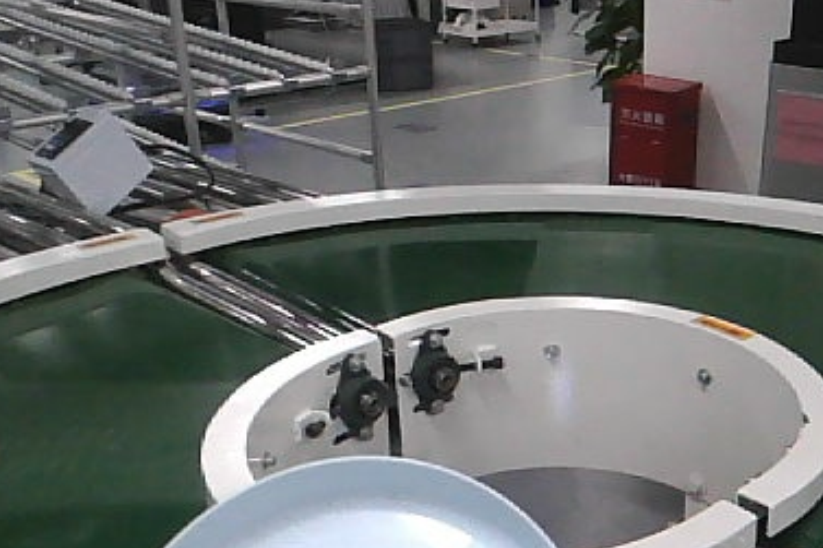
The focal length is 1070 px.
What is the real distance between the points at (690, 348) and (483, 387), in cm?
26.7
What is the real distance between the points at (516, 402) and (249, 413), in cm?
39.4
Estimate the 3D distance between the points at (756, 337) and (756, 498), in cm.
35.5
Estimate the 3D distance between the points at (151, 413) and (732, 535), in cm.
66.7
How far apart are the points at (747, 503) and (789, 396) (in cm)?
25.1
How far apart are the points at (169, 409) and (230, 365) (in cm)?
11.8
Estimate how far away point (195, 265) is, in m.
1.668
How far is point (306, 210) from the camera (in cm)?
172.3
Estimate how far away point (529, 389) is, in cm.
137.8
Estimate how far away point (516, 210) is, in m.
1.807
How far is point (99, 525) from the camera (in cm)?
96.6
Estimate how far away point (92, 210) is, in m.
1.987
